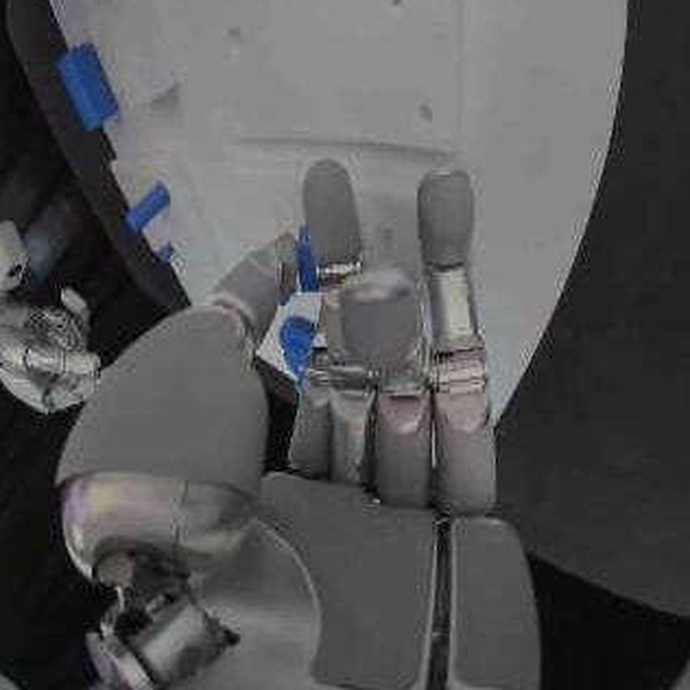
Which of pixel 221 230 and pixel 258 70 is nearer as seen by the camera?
pixel 258 70

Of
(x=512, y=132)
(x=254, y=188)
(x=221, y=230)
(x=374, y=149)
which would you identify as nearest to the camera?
(x=512, y=132)

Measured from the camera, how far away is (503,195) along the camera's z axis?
10.3 centimetres

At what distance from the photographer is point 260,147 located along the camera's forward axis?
141 mm

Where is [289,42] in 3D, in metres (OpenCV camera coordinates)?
(-0.018, -0.097, 0.094)

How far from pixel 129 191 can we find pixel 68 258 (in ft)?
4.586

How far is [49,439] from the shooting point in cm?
81.6

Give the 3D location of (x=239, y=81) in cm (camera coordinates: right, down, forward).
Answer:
(-4.8, -10.3, 11.6)

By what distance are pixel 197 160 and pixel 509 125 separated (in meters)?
0.187

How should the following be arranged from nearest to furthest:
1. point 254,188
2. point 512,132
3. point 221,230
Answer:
1. point 512,132
2. point 254,188
3. point 221,230

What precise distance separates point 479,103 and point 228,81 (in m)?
0.118

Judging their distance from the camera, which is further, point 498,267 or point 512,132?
point 498,267

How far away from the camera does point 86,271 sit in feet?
3.787

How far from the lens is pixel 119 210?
0.355 meters

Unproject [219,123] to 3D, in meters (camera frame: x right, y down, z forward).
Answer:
(-0.069, -0.102, 0.142)

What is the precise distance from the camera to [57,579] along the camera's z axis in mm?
546

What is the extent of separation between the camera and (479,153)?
0.097 metres

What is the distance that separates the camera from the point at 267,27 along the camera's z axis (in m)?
0.092

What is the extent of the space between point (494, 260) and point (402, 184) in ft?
0.158

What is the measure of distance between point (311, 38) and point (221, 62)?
0.056m

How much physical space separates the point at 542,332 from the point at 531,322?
0.038 feet

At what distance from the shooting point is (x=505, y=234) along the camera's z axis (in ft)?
0.370
